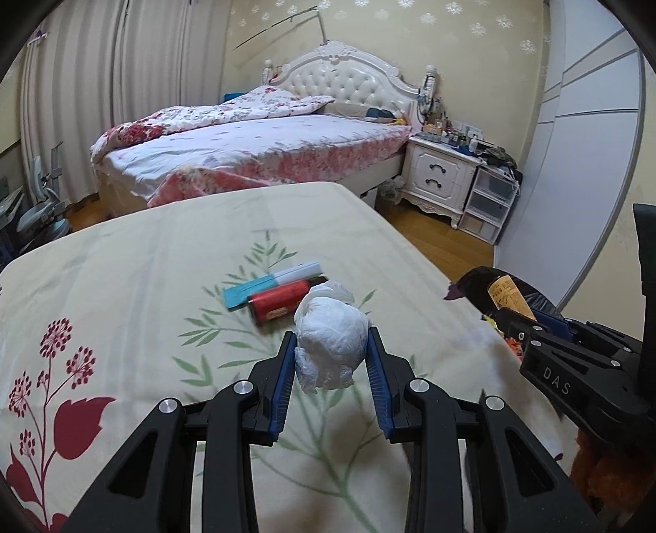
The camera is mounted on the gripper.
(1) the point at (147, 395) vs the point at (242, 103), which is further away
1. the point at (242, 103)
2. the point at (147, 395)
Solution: 1
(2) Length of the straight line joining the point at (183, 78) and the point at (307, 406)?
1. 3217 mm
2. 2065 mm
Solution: 1
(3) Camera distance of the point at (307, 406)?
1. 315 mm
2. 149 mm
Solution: 2
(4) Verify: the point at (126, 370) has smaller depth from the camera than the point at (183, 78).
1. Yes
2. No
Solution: 1
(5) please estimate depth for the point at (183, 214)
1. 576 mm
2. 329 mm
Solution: 2
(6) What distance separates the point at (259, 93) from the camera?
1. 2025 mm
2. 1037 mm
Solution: 1
